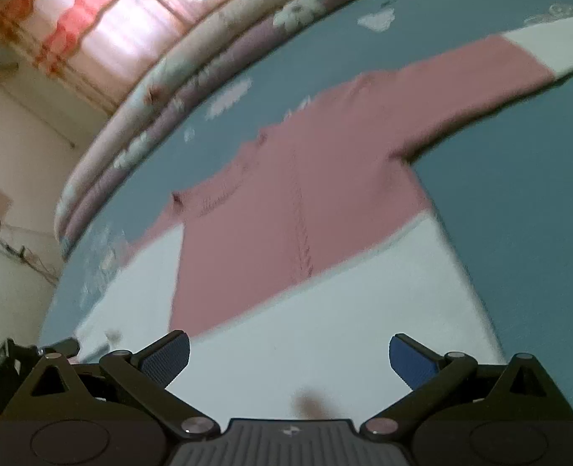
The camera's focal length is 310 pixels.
[request] Checking: how far is the spot at (102, 59) from my camera right now? A rough figure will do.
[reply] 74 inches
[request] Checking: how far is the spot at (274, 254) from my camera right now? A rough figure will do.
[reply] 11 inches
[request] Checking: how far is the spot at (514, 96) from my camera right now? A rough figure will do.
[reply] 8 inches
[request] Checking: how far is the spot at (248, 317) from my camera right now? A rough figure will do.
[reply] 10 inches
[request] Checking: how far is the spot at (178, 382) from my camera right now? A rough figure will do.
[reply] 10 inches
